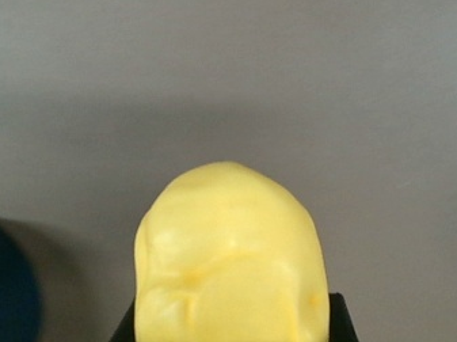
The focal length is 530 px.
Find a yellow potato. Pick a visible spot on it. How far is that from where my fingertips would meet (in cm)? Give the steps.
Where the fingertips would meet: pixel (239, 318), depth ≈ 16.4 cm
Yellow potato: pixel (231, 270), depth ≈ 12.1 cm
Forward = object depth - fingertip depth = 12.1 - 16.4 = -4.3 cm
Right of the fingertips ≈ 0.1 cm
Down from the fingertips ≈ -2.7 cm
Straight-line distance = sqrt(forward^2 + right^2 + down^2) = sqrt((-4.3)^2 + 0.1^2 + (-2.7)^2) = 5.1 cm
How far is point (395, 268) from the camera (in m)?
0.387
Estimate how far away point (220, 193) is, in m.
0.129
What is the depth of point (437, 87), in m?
0.375
